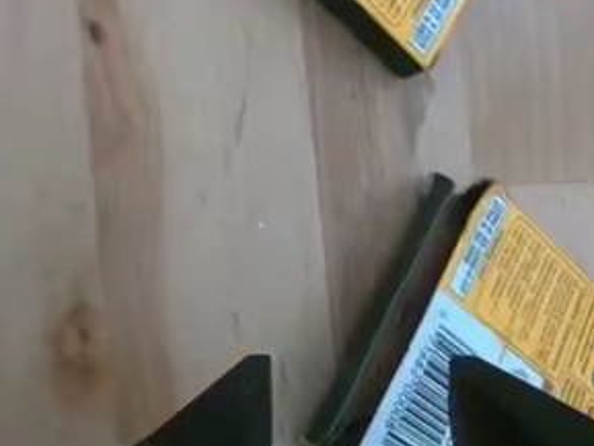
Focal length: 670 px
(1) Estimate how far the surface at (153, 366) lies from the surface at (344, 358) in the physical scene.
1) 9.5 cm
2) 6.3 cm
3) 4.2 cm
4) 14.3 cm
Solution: 3
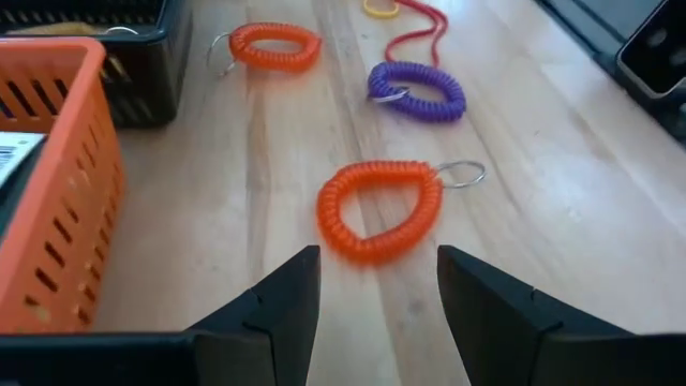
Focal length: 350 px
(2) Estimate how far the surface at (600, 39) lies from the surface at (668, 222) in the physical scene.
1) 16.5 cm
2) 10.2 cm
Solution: 1
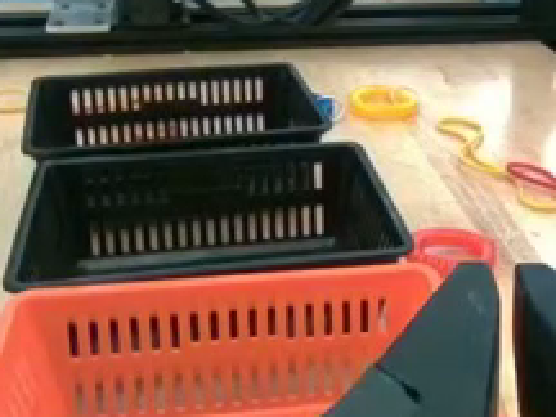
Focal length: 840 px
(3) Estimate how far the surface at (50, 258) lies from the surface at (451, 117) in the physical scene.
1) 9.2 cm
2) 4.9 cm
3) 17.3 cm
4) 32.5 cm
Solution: 4
